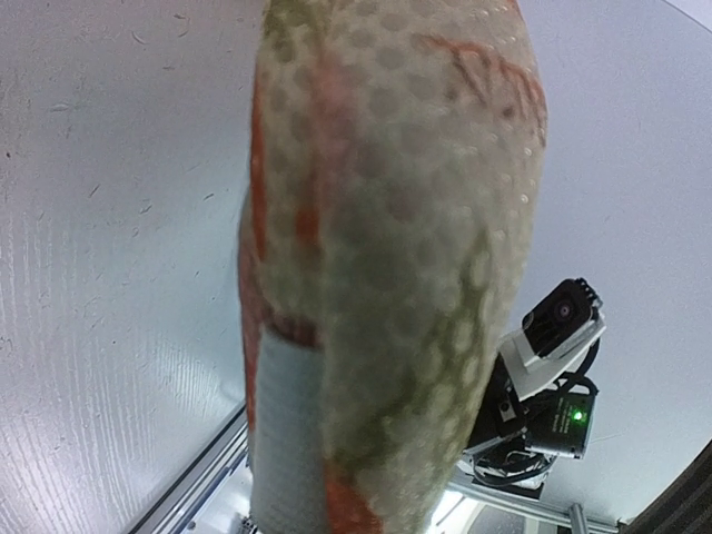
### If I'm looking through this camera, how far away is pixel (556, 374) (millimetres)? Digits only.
225

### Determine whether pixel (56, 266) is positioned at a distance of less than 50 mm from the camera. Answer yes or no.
no

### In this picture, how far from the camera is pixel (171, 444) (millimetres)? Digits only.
237

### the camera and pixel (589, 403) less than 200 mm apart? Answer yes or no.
no

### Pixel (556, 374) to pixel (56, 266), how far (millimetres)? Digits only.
280

